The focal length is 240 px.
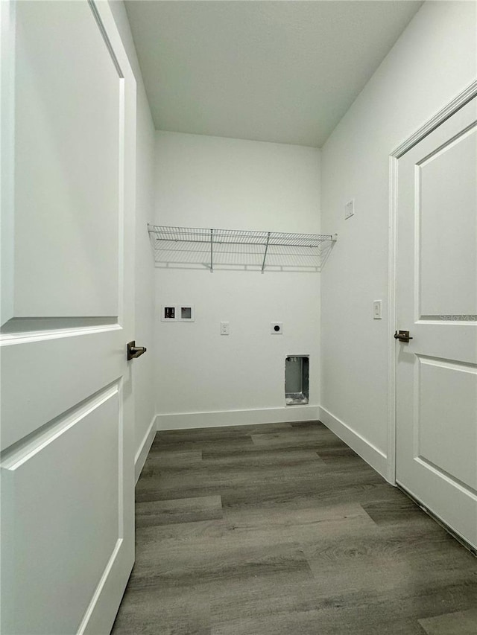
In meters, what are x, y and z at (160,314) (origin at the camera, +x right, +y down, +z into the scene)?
(-0.69, -0.03, 2.14)

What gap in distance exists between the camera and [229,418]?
2219mm

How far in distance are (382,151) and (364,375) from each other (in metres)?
1.50

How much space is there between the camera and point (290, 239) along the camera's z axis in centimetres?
228

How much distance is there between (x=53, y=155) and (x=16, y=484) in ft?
2.08

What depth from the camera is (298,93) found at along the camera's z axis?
1.77 m

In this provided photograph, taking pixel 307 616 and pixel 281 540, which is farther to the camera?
pixel 281 540

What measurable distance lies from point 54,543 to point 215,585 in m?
0.74

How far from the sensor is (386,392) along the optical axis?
5.04 feet

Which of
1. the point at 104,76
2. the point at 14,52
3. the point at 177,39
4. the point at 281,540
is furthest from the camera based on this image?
the point at 177,39

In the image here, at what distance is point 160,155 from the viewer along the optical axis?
83.8 inches

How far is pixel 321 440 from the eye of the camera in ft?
6.49

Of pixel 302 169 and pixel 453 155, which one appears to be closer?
pixel 453 155

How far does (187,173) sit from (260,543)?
2.59 meters

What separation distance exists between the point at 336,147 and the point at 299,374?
208 cm

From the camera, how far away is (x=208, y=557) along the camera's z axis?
101cm

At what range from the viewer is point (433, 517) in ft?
4.04

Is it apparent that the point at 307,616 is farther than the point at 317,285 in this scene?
No

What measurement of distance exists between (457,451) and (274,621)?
1.03 metres

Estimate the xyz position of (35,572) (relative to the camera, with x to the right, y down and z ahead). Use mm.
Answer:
(-370, 466, 443)

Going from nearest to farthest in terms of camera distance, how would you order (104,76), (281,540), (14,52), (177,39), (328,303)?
(14,52) < (104,76) < (281,540) < (177,39) < (328,303)

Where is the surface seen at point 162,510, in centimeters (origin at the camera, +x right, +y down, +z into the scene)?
(-40, 100, 126)

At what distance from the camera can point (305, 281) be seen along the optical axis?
2355 millimetres
